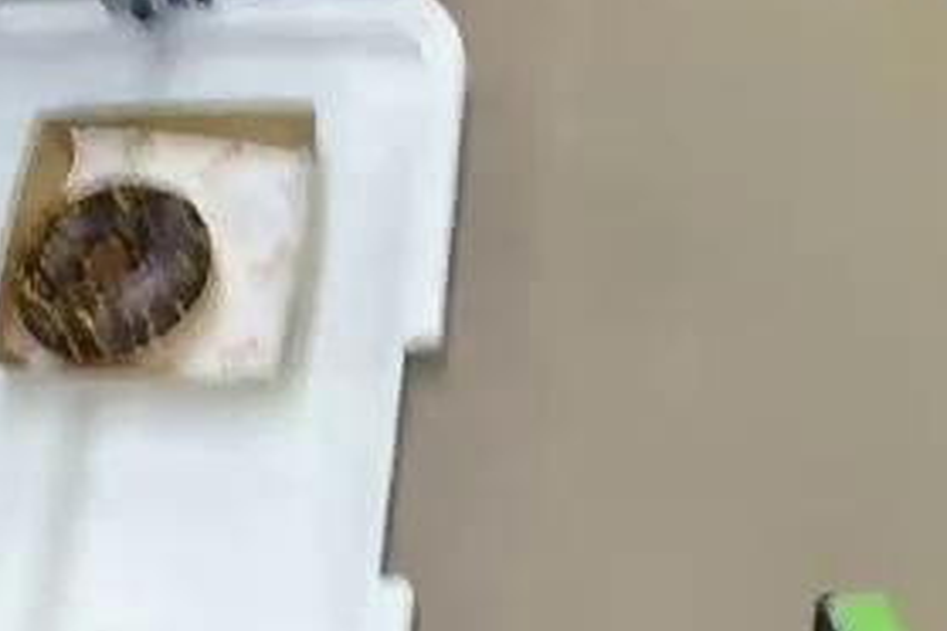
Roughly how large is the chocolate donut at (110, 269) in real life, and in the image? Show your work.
Real span ≈ 9.3 cm
Edges: (28, 334), (194, 209)
Span in pixels = √((194 - 28)² + (334 - 209)²) = 208 px
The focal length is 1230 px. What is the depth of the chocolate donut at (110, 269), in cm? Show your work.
Distance = focal length · real span / span in pixels = 1230 · 9.3 / 208 = 55.0 cm
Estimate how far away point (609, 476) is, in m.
0.50
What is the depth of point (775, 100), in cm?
55.0
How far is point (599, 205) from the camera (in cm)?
54.6
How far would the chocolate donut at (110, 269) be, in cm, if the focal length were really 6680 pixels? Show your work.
Distance = focal length · real span / span in pixels = 6680 · 9.3 / 208 = 298.7 cm
